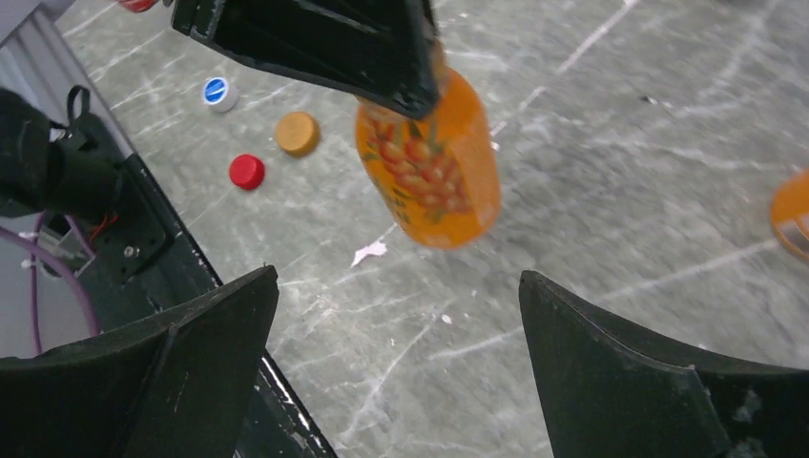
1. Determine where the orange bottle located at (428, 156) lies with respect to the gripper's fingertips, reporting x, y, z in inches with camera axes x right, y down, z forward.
(0.5, -1.9, 0.9)
